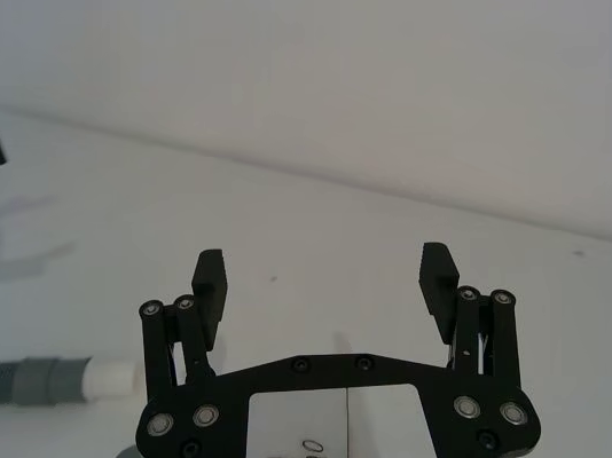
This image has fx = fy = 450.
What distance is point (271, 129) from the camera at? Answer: 45.5 cm
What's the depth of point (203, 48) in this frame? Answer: 41.5 cm
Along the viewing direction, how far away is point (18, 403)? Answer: 24.7 cm
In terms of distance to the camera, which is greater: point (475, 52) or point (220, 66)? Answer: point (220, 66)
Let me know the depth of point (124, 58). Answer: 44.4 cm
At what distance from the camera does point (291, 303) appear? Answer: 32.8 cm
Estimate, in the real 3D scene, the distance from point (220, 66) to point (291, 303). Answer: 24.1 cm
